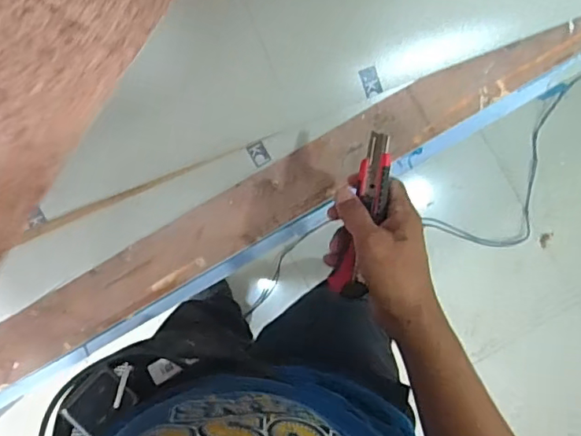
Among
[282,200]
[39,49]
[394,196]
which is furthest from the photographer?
[282,200]

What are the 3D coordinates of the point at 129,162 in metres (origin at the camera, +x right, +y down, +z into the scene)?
(-0.176, -0.063, 0.571)

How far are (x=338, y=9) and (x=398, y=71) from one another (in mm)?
95

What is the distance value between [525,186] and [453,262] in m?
0.287

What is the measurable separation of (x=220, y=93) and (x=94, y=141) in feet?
0.471

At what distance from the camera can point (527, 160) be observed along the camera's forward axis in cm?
146.4

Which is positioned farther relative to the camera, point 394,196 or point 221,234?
point 221,234

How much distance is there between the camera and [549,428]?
1524 millimetres

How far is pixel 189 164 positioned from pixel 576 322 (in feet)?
4.423

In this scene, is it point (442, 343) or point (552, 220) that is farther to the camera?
point (552, 220)

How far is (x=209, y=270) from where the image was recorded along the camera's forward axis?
616 millimetres

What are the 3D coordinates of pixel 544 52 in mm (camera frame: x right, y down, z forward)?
(290, -192, 606)

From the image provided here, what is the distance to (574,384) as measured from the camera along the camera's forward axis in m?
1.522

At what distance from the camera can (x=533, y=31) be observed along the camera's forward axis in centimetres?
58.9

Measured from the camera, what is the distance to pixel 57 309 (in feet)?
1.981

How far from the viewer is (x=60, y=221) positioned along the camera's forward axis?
562mm

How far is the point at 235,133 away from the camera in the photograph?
23.02 inches

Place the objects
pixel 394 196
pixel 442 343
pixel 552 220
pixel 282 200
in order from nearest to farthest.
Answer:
1. pixel 442 343
2. pixel 394 196
3. pixel 282 200
4. pixel 552 220

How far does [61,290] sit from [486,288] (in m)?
1.220

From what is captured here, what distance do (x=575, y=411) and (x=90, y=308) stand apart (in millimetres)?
1420

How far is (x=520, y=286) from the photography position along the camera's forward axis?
1508 mm

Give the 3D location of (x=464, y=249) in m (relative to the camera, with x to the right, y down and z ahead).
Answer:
(0.487, 0.083, 1.521)
